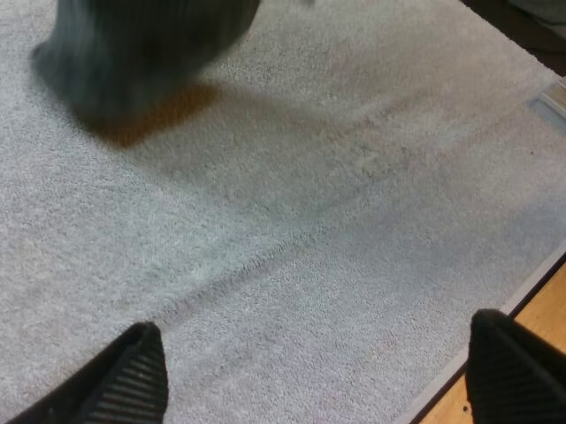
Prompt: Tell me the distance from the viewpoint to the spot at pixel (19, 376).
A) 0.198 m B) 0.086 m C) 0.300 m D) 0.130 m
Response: C

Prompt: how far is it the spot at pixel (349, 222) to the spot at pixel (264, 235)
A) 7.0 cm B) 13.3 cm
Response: A

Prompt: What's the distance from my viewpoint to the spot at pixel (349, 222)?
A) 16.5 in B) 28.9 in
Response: A

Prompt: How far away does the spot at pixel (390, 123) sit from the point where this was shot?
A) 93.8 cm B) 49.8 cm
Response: B

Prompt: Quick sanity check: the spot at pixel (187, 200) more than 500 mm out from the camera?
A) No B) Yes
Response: A

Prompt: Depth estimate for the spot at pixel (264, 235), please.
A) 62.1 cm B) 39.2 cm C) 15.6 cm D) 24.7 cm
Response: B

